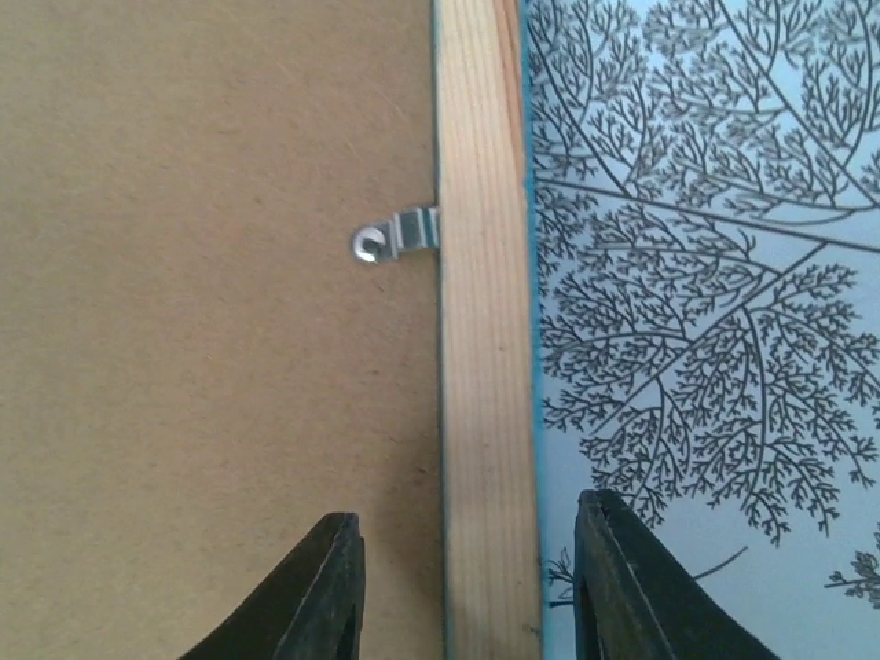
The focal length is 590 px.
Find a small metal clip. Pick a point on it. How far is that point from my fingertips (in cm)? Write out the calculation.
Where the fingertips would meet: at (443, 545), depth ≈ 9.5 cm
Small metal clip: at (402, 234), depth ≈ 11.6 cm
Ahead = object depth - fingertip depth = 11.6 - 9.5 = 2.1 cm
Right of the fingertips ≈ -0.8 cm
Down from the fingertips ≈ -5.4 cm
Distance = √(ahead² + right² + down²) = √(2.1² + (-0.8)² + (-5.4)²) = 5.8 cm
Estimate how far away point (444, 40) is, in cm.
11.7
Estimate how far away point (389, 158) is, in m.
0.122
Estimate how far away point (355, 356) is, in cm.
11.8
